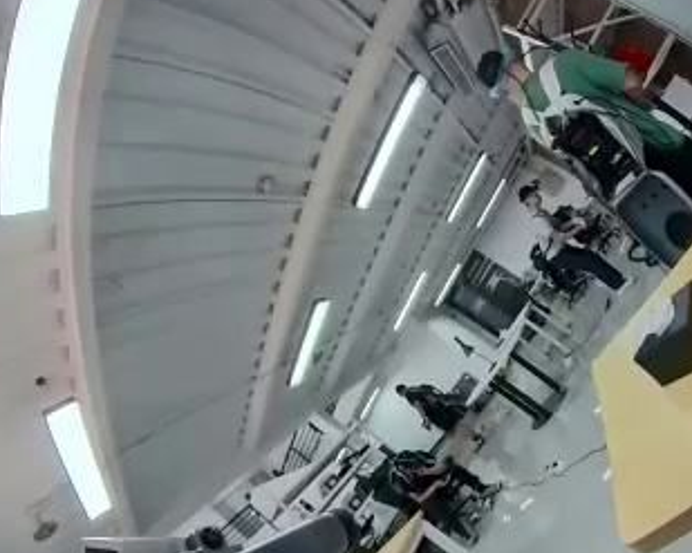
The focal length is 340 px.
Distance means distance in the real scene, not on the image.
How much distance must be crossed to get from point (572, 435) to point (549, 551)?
3.560ft

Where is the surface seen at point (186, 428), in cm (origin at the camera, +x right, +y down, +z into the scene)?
(-163.6, 141.2, 300.0)

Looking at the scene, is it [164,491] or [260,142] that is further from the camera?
[164,491]

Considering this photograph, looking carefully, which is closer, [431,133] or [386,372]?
[431,133]

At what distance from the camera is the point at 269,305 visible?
11.183 feet

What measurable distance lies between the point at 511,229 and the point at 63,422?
5618 mm

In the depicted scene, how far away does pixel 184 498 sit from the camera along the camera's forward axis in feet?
10.771

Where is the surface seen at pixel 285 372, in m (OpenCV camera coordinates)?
(-0.746, 1.125, 3.961)

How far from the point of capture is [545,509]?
1.592 m

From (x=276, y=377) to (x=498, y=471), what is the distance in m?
2.744

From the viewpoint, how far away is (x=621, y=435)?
40.4cm

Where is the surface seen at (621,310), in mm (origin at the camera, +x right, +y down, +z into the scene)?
(2739, 136, 2848)

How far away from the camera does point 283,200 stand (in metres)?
2.876

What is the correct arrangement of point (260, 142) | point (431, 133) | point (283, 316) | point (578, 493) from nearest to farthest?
1. point (578, 493)
2. point (260, 142)
3. point (283, 316)
4. point (431, 133)

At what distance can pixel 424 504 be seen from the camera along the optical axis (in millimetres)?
2583

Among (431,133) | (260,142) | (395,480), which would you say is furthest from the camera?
(431,133)

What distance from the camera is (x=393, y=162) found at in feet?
13.084

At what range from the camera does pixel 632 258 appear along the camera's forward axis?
2850 millimetres

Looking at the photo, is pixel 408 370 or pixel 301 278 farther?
pixel 408 370

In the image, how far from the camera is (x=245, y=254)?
9.187 ft

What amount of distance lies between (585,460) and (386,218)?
356.3 cm

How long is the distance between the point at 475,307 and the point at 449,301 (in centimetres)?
43.8

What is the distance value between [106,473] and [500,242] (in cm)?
559.5
